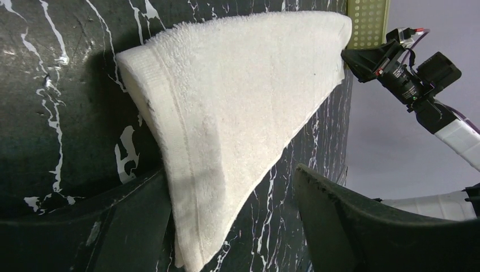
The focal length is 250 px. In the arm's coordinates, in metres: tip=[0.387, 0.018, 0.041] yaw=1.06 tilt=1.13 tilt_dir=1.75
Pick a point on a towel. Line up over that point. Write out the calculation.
Towel: pixel (230, 79)
Spot straight below the gripper: (211, 164)
Offset right in the image ≈ 0.036 m
Offset up in the image ≈ 0.052 m
Image right, in the arm's axes = (cos(yaw), sin(yaw)) = (cos(1.06), sin(1.06)) = (0.489, 0.872)
Image up, in the arm's axes = (-sin(yaw), cos(yaw)) = (-0.872, 0.489)
Move = offset right × image right + offset up × image up = 0.036 × (0.489, 0.872) + 0.052 × (-0.872, 0.489) = (-0.028, 0.057) m
Goal = tip + move = (0.387, 0.018) + (-0.028, 0.057) = (0.359, 0.075) m
Length of the move = √((-0.028)² + 0.057²) = 0.064 m
Lined up already (within 0.02 m)? 0.064 ≥ 0.02, so no
